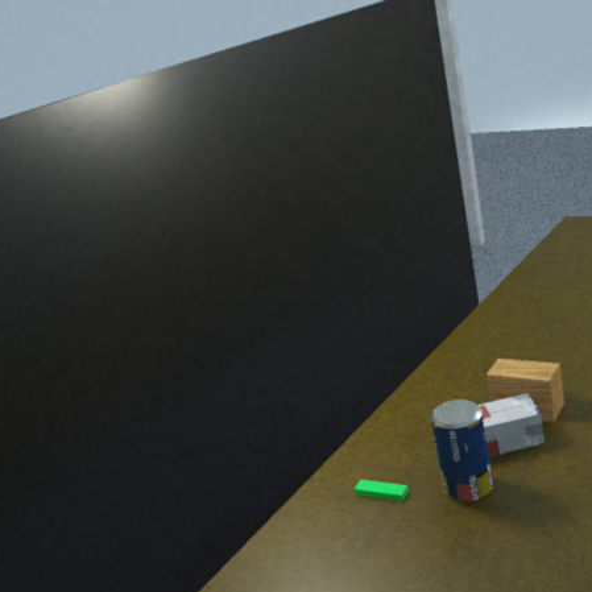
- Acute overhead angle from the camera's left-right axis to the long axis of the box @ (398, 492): 30 deg
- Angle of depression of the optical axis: 21 deg
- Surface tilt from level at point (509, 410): 0 deg
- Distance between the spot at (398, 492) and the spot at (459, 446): 13 cm
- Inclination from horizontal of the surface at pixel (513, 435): 90 deg
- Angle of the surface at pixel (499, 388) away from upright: 0 deg
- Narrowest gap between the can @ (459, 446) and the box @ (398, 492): 5 cm
